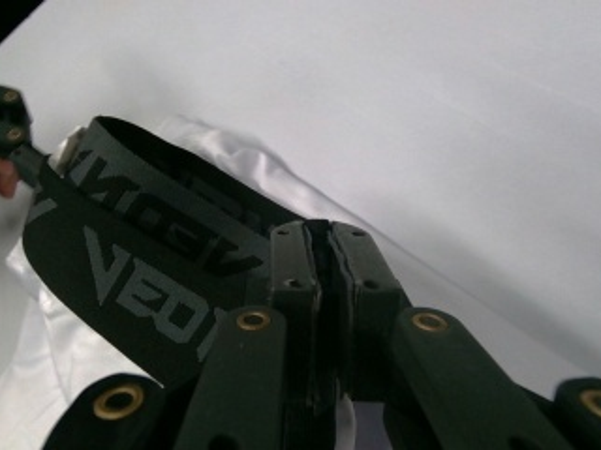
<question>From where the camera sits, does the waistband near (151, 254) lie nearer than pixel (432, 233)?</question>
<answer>Yes</answer>
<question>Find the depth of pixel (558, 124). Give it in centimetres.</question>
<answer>Around 14.0 centimetres.</answer>
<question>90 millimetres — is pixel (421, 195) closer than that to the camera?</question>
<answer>No</answer>
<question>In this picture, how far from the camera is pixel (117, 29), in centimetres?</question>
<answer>Looks like 33.1 centimetres.</answer>
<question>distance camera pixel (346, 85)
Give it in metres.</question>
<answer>Estimated at 0.189 metres.</answer>
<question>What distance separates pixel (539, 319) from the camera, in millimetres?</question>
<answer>It's about 118 millimetres away.</answer>
